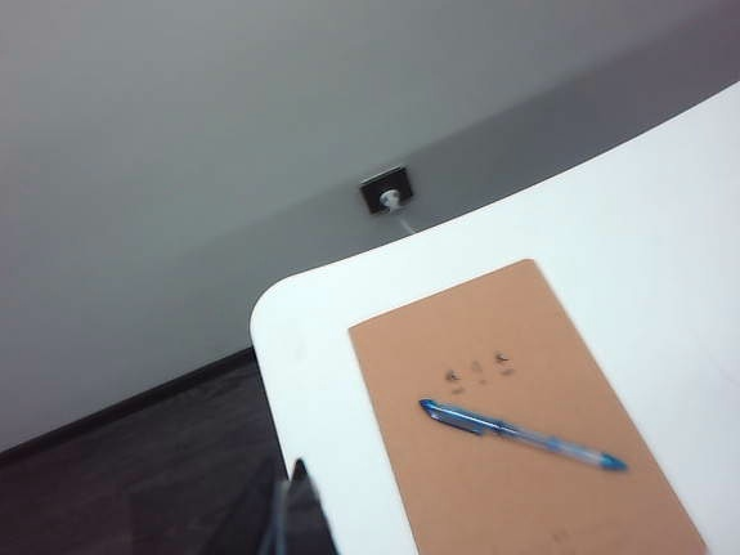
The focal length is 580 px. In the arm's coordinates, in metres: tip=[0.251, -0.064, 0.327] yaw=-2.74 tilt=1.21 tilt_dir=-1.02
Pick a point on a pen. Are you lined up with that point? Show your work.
Pen: at (521, 434)
Spot straight below the gripper: below the image
Gap right in the image ≈ 0.022 m
Gap up in the image ≈ 0.139 m
Image right, in the arm's axes = (cos(yaw), sin(yaw)) = (cos(-2.74), sin(-2.74)) = (-0.920, -0.391)
Image up, in the arm's axes = (-sin(yaw), cos(yaw)) = (0.391, -0.920)
Move = gap right * image right + gap up * image up = 0.022 * (-0.920, -0.391) + 0.139 * (0.391, -0.920) = (0.034, -0.136) m
Goal = tip + move = (0.251, -0.064) + (0.034, -0.136) = (0.285, -0.200) m
Length of the move = sqrt(0.034^2 + (-0.136)^2) = 0.140 m
Lined up (within 0.02 m)? 0.140 >= 0.02, so no
